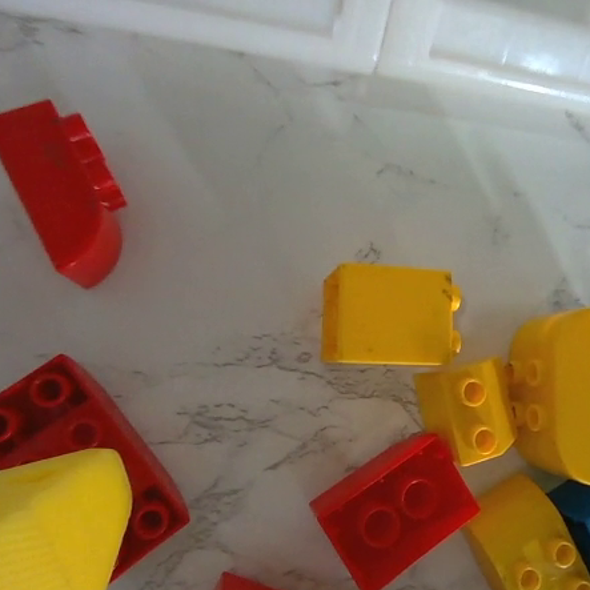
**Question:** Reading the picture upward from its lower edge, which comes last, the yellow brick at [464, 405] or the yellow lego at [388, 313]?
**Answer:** The yellow lego

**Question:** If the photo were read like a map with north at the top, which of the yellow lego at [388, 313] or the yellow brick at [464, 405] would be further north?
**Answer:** The yellow lego

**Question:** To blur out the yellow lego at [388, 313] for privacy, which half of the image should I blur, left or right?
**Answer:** Right

